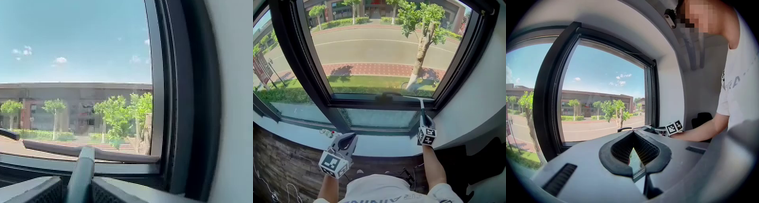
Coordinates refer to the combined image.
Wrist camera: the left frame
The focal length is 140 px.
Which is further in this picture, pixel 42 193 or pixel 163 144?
pixel 163 144

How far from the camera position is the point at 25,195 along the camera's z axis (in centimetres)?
5.7

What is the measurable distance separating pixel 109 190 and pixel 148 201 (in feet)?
0.085

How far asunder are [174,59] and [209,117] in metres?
0.105

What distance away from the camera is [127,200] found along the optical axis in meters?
0.072

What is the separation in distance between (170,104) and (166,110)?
0.045 ft

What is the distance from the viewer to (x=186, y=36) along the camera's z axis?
238 millimetres

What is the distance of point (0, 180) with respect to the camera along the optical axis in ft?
0.516

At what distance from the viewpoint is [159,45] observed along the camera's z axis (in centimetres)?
27.2

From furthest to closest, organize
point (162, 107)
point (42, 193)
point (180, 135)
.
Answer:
point (162, 107)
point (180, 135)
point (42, 193)

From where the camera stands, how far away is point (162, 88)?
0.876 ft

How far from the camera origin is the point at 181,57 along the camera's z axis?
236 mm

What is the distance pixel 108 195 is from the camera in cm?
8.3

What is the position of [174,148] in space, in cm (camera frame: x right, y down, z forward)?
(8.1, 7.4, 23.5)

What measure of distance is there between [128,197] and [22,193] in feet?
0.202

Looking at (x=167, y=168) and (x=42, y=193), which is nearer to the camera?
(x=42, y=193)

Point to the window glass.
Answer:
(42, 56)

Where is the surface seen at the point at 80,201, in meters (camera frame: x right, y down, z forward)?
(-0.030, 0.074, 0.088)
